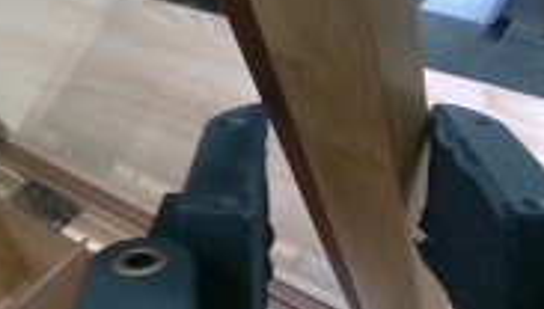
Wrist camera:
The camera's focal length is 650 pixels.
Compute the depth of pixel x=286, y=114 in camera coordinates.
The distance between the lens and pixel x=286, y=114 is 113 mm.

Compute the depth of pixel x=450, y=10 in camera coordinates.
The distance between the lens and pixel x=450, y=10 is 1763 mm.

Compute the depth of pixel x=533, y=280 in camera coordinates.
The distance between the lens and pixel x=533, y=280 is 74 mm.

Compute the depth of pixel x=280, y=96 in camera coordinates.
The distance between the lens and pixel x=280, y=96 is 109 mm.

